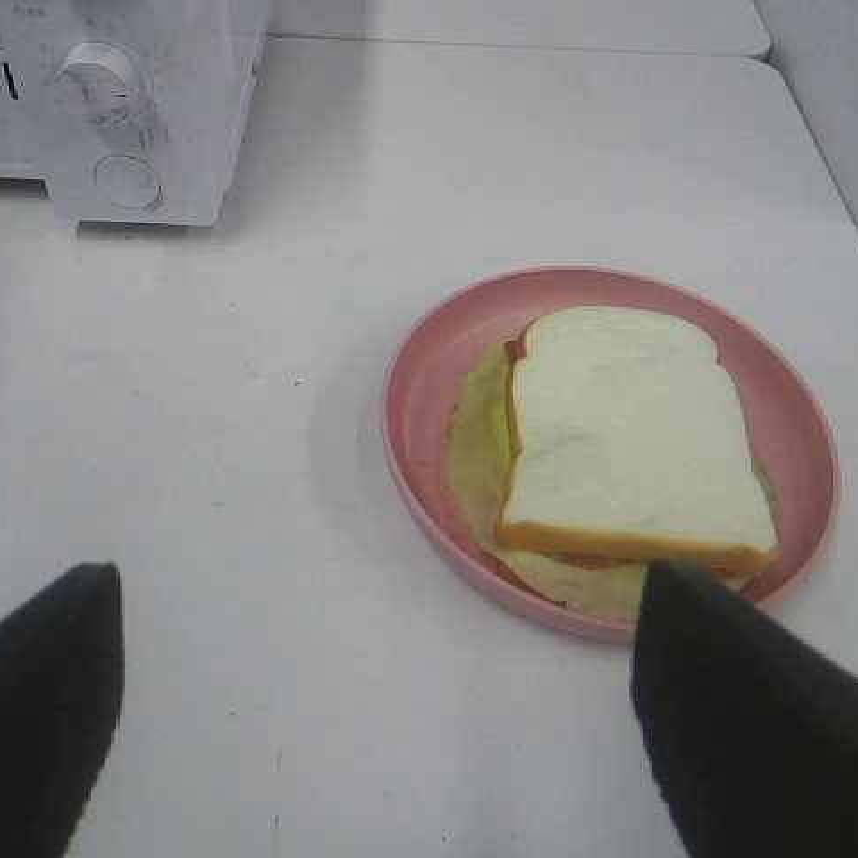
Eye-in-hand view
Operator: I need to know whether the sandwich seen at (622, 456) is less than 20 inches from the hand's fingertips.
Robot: Yep
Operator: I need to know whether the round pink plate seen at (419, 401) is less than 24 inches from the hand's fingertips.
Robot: Yep
